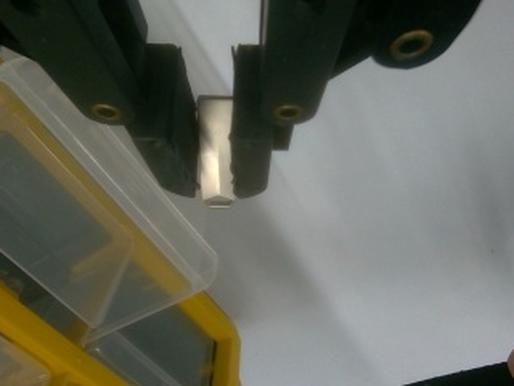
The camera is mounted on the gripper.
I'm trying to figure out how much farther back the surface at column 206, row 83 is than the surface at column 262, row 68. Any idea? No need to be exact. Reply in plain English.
About 154 mm further away.

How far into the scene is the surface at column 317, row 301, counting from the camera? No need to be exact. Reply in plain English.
309 mm from the camera.

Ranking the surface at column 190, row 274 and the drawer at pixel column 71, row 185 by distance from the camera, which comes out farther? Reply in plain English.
The drawer at pixel column 71, row 185 is further.

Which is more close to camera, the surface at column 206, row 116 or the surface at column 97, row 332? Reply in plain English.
The surface at column 206, row 116 is closest.

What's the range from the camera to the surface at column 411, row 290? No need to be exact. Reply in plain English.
The camera is 299 mm from the surface at column 411, row 290.

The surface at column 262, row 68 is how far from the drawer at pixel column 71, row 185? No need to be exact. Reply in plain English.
approx 209 mm

